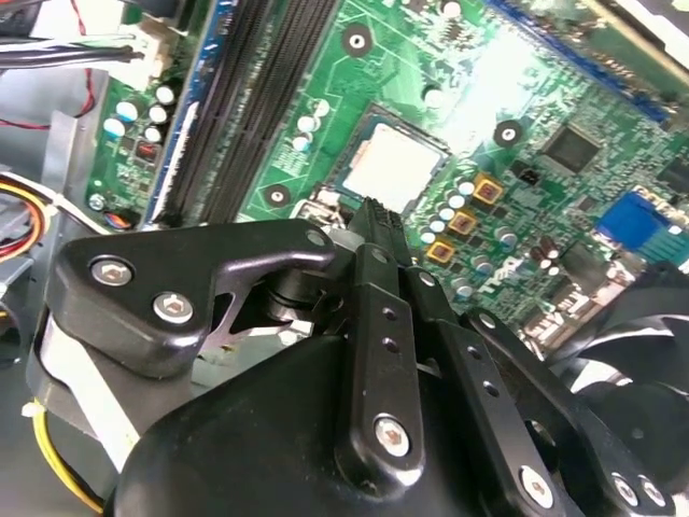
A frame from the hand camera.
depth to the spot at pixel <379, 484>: 6.0 centimeters
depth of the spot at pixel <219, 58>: 16.0 centimeters
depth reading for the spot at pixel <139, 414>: 6.5 centimeters
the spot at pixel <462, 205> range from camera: 19.9 centimeters
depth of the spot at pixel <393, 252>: 13.2 centimeters
